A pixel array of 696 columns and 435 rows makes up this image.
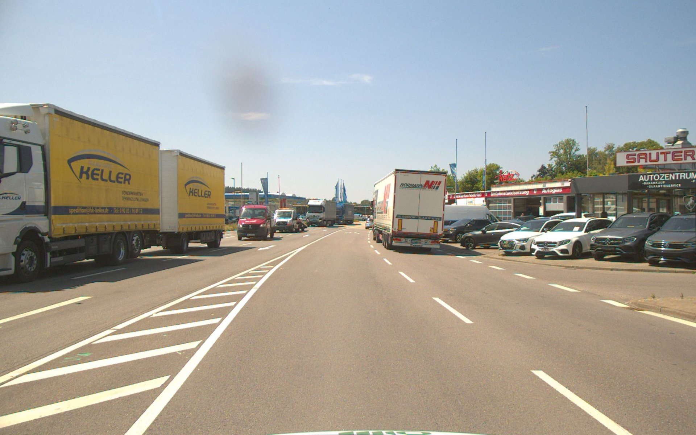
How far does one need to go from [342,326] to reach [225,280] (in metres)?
6.48

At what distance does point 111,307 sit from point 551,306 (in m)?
7.93

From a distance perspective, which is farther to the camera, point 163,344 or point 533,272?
point 533,272

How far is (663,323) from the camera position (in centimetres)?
922

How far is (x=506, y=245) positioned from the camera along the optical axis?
26431 millimetres

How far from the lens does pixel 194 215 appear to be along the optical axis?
83.1ft

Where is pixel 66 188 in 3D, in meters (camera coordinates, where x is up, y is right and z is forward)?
(0.61, -7.17, 14.60)

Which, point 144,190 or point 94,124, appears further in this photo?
point 144,190

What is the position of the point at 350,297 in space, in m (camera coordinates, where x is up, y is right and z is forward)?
(-1.63, -0.06, 12.05)

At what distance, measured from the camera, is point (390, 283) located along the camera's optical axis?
14751 millimetres

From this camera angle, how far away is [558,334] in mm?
8336

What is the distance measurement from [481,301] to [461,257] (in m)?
14.4

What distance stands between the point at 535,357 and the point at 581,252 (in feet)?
58.5

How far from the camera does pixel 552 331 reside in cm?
862

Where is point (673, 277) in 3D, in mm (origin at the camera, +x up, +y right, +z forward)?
(-1682, 8817, 16136)

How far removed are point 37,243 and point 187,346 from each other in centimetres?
829

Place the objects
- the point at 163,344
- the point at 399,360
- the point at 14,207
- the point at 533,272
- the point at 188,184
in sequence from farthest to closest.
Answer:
1. the point at 188,184
2. the point at 533,272
3. the point at 14,207
4. the point at 163,344
5. the point at 399,360

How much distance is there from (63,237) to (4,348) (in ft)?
26.9

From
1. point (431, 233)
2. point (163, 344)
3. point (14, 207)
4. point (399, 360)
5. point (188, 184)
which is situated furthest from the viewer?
point (431, 233)

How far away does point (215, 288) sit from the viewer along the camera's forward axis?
41.7 ft

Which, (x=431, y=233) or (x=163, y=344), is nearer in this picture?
(x=163, y=344)

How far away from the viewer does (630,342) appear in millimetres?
7784

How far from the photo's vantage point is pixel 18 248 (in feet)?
41.4
